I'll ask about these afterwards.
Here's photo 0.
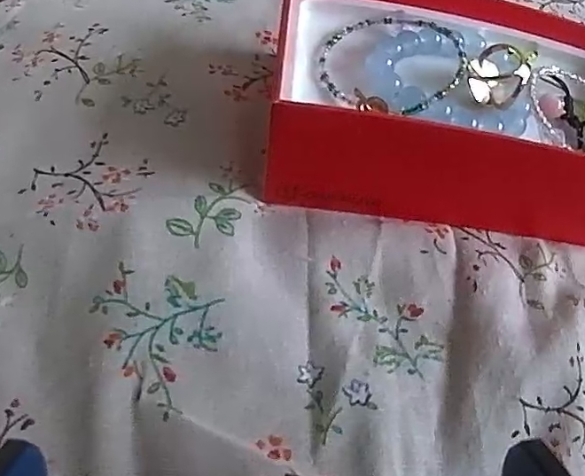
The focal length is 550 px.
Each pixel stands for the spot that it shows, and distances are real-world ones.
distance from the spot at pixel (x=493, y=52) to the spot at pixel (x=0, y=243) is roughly 22.8 cm
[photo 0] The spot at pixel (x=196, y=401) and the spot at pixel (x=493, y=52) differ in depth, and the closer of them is the spot at pixel (x=196, y=401).
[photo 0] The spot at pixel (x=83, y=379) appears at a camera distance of 17.3 cm.
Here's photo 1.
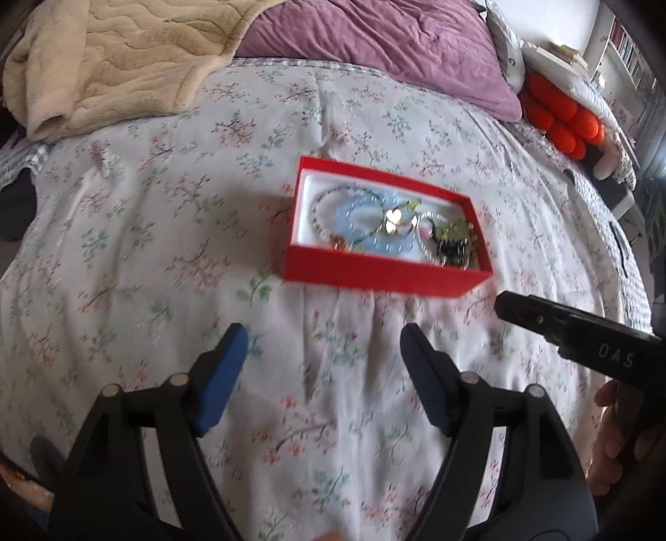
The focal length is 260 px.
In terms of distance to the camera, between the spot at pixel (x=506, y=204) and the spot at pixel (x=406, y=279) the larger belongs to the spot at pixel (x=506, y=204).
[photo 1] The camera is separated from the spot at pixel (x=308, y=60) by 37.9 cm.
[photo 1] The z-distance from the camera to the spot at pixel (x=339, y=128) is 30.2 cm.
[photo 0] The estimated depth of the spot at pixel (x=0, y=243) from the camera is 20.2 cm.
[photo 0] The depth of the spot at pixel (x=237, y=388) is 17.6 cm.
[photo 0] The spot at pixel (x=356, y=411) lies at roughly 17.7 cm from the camera.
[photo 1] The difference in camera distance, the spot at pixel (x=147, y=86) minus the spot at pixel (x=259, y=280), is 5.8 cm.
